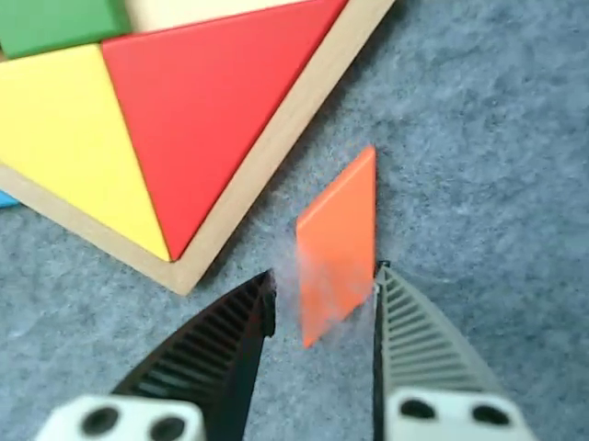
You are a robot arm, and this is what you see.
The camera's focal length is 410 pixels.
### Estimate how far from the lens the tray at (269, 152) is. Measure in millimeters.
about 123 mm

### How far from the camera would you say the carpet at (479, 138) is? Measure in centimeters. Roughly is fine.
about 13 cm

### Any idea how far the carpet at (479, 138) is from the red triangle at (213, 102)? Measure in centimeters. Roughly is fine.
about 8 cm

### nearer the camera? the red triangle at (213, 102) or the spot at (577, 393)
the red triangle at (213, 102)

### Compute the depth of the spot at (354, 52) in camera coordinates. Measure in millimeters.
about 111 mm

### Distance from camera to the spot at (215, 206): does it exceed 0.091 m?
yes

